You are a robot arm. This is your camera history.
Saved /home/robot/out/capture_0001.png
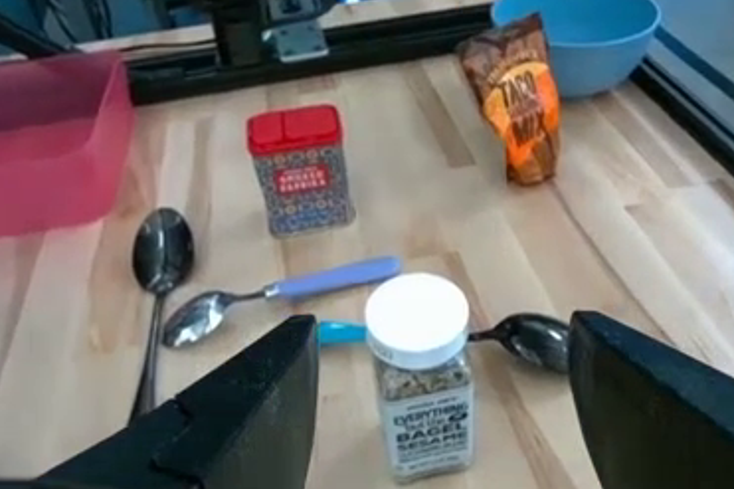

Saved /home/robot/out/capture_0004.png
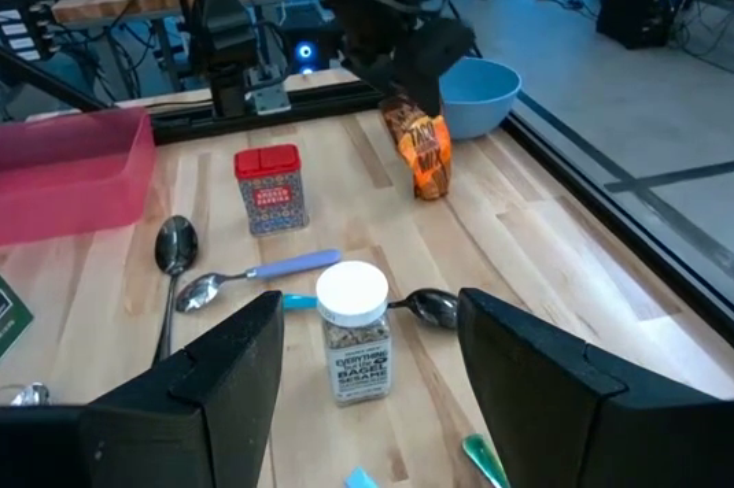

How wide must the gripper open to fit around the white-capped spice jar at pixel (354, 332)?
Measured across, the white-capped spice jar at pixel (354, 332) comes to 1.6 in.

